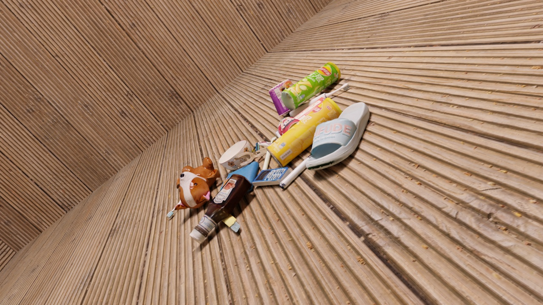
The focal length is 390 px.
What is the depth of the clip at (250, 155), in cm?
117.5
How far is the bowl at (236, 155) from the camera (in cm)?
123.2
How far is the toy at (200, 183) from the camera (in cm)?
121.4
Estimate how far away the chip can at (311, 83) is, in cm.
127.9
